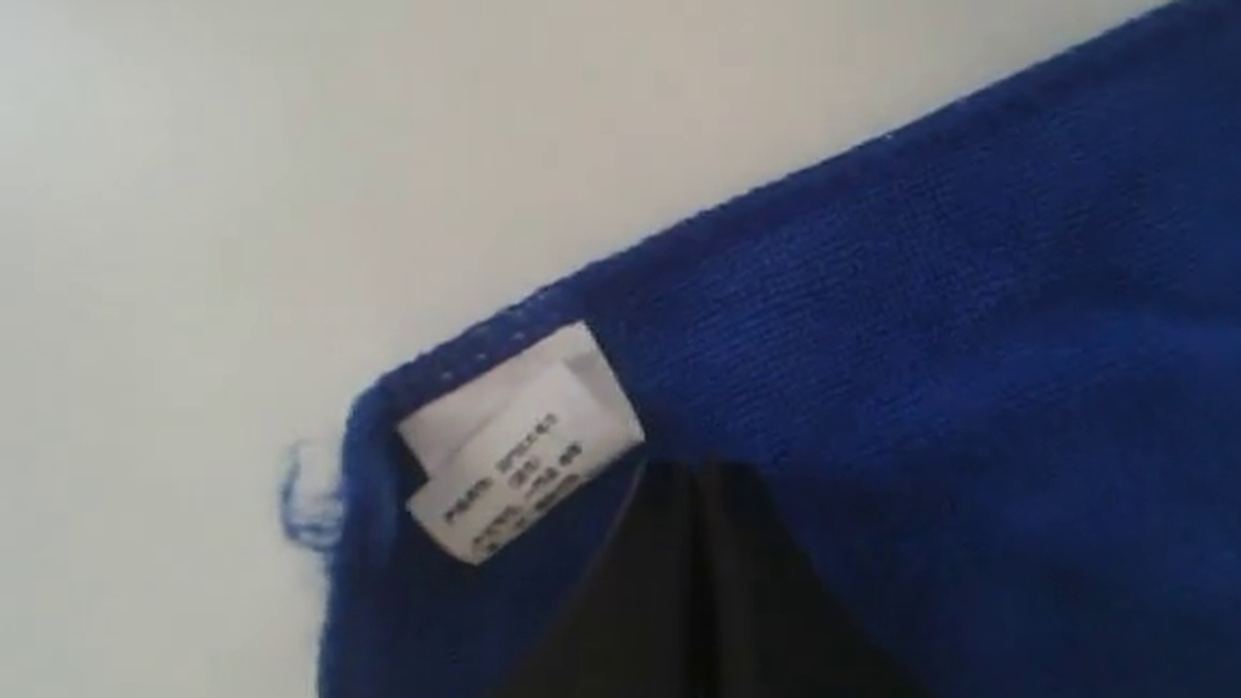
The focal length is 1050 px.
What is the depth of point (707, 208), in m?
0.146
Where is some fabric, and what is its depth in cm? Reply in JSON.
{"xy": [1034, 350], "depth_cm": 13.6}
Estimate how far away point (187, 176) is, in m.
0.152
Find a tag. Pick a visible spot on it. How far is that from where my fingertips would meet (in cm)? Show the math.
Where the fingertips would meet: at (695, 539), depth ~ 12.0 cm
Tag: at (553, 435), depth ~ 13.3 cm
Forward = object depth - fingertip depth = 13.3 - 12.0 = 1.3 cm
Right of the fingertips ~ -1.8 cm
Down from the fingertips ~ -1.0 cm
Distance = sqrt(forward**2 + right**2 + down**2) = sqrt(1.3**2 + (-1.8)**2 + (-1.0)**2) = 2.4 cm
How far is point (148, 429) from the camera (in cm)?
15.0
